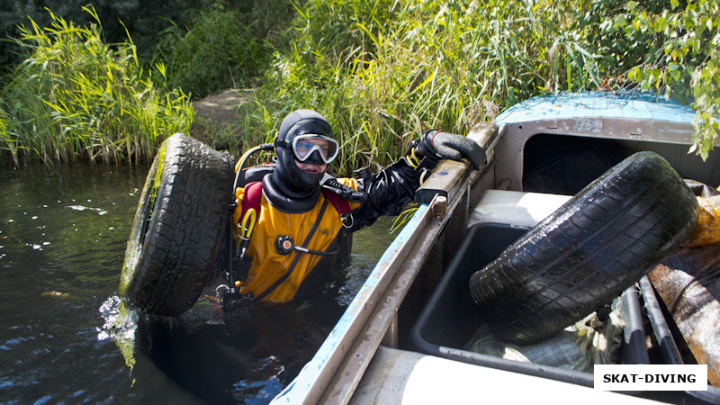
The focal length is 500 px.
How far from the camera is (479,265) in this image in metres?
2.64

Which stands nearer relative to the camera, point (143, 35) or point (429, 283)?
point (429, 283)

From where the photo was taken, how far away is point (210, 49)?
9.53 m

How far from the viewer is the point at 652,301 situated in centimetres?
192

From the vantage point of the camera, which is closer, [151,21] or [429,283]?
[429,283]

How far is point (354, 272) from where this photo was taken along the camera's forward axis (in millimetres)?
4148

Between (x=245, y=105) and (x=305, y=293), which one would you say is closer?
(x=305, y=293)

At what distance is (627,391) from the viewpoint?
141 centimetres

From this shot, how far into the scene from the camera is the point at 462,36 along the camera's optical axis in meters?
5.48

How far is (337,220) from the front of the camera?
3014 mm

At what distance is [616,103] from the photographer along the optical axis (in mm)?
3619

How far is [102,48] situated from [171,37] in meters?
3.14

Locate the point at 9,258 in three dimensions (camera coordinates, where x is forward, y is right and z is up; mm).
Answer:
(4184, -2915, -468)

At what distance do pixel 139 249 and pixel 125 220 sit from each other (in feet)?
10.0

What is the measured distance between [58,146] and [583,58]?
22.4 feet

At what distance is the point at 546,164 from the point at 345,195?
220 cm

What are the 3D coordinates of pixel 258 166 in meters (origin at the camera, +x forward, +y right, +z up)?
(3.16, -0.64, 0.22)

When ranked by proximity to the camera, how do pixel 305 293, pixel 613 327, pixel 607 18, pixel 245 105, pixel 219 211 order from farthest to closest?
1. pixel 245 105
2. pixel 607 18
3. pixel 305 293
4. pixel 219 211
5. pixel 613 327

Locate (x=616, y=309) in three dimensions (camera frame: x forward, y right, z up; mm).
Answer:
(2031, 1037, -431)

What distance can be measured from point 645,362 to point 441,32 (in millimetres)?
5212

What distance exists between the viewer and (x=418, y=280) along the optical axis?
2.24 m

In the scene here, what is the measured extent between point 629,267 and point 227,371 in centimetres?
206

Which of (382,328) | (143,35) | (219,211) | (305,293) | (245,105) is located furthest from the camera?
(143,35)
